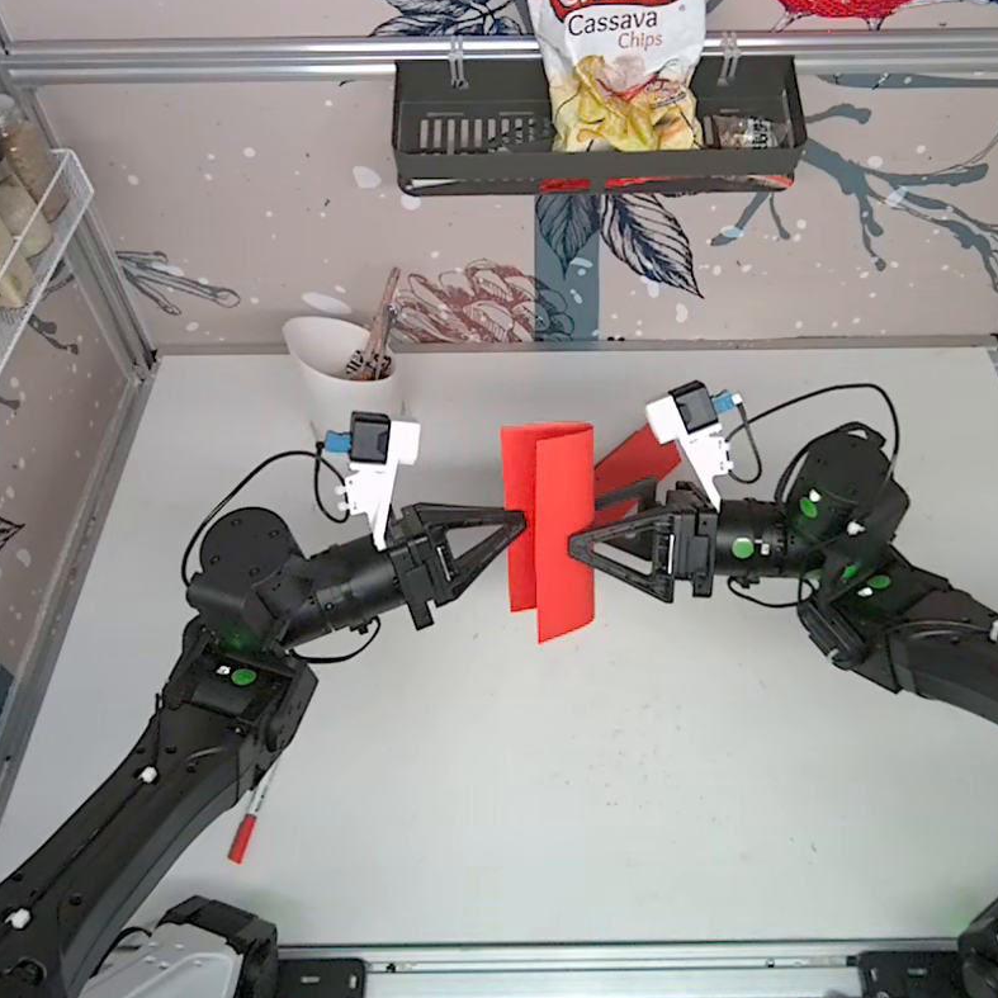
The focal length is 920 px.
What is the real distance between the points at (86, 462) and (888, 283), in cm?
107.0
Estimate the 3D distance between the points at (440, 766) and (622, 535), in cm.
38.7
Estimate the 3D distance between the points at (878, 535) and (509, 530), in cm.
25.6
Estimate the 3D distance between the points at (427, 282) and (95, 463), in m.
0.486
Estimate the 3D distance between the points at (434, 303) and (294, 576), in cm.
70.0
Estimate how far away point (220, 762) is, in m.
0.548
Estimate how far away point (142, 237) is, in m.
1.154
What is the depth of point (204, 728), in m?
0.564
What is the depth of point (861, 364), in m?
1.222
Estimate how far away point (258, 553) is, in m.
0.574
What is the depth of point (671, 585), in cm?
62.8
